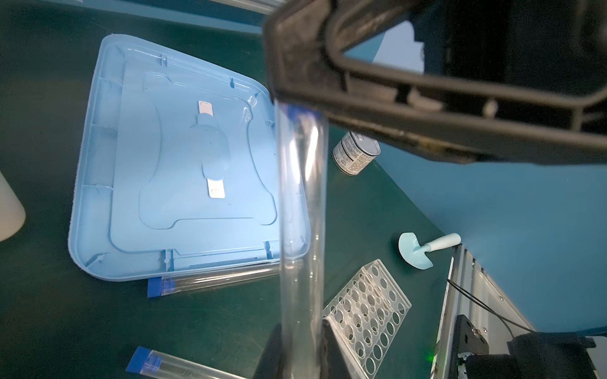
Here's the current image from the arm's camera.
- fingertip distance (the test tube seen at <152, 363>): 6.0 inches
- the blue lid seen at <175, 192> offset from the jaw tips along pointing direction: 6.4 inches
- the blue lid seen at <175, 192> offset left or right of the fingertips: 5.4 inches left
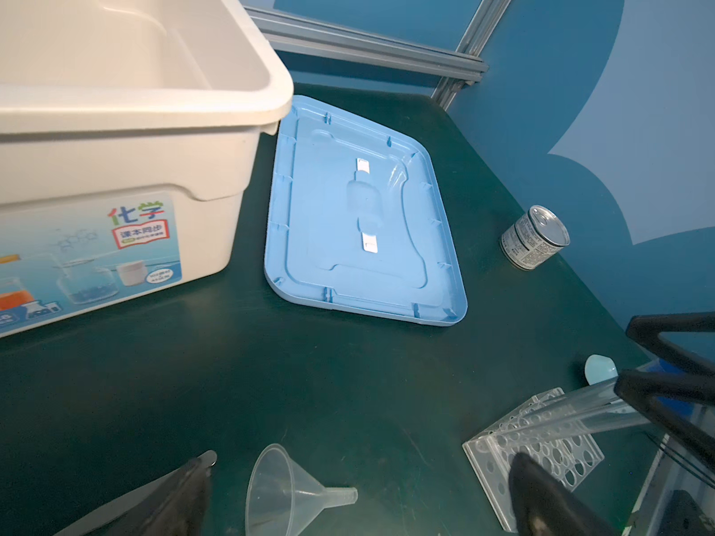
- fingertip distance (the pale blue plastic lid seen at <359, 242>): 11.5 inches
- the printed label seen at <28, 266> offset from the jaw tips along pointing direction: 3.5 inches
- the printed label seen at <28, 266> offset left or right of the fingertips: 6.7 inches left
